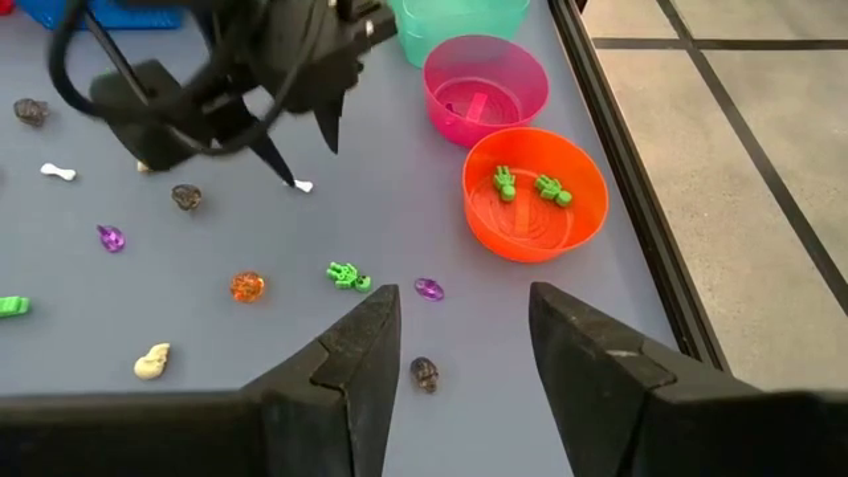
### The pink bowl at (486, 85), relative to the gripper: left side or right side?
Easy: right.

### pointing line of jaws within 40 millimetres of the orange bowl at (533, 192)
No

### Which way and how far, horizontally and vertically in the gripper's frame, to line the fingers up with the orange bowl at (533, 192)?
Move the gripper 88 millimetres to the right and 45 millimetres down.

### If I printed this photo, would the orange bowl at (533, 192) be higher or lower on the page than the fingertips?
In the photo, the orange bowl at (533, 192) appears higher than the fingertips.

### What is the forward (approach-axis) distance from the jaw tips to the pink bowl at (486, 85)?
Roughly 379 millimetres ahead of the tips.

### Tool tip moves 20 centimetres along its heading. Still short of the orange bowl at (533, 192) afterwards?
Yes

